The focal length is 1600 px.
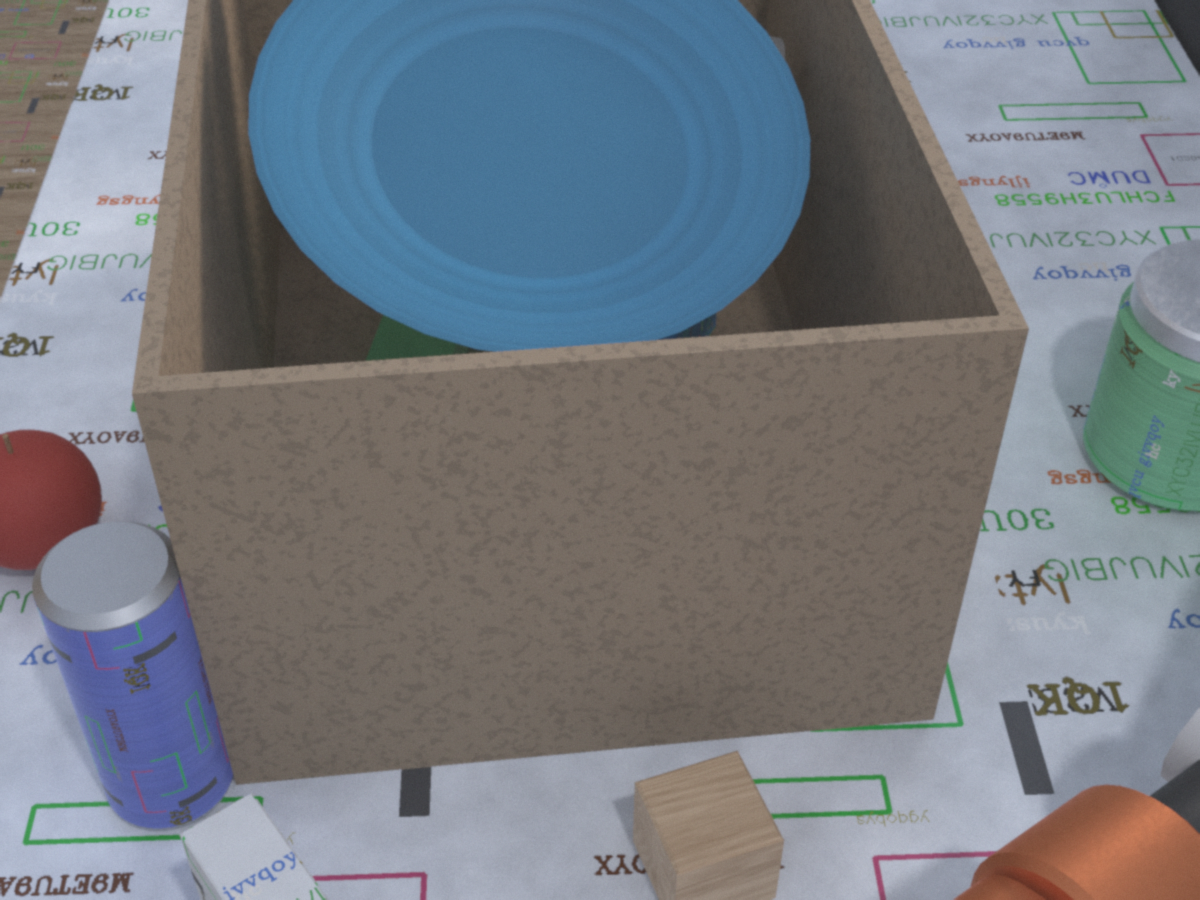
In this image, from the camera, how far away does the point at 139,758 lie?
0.62 m

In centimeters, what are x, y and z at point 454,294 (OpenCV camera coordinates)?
(-5.9, -6.3, 64.7)

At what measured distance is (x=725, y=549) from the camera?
60.5cm

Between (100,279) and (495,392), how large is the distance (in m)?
0.47

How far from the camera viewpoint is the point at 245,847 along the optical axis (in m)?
0.55

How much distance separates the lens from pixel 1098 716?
2.292 ft

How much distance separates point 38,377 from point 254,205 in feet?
0.50

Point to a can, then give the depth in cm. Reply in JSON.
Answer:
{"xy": [134, 672], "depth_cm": 58.3}

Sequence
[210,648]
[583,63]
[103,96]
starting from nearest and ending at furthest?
[210,648]
[583,63]
[103,96]

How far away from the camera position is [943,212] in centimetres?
60.3

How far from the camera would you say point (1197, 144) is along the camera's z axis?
3.362 ft

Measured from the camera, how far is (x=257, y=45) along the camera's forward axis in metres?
0.87

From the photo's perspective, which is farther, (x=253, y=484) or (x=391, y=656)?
(x=391, y=656)

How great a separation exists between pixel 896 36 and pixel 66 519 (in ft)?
2.23

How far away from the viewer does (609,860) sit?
64.6cm

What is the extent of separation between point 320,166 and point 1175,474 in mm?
425

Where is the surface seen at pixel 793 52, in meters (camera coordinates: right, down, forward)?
(0.101, -0.207, 0.832)

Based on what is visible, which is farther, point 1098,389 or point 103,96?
point 103,96
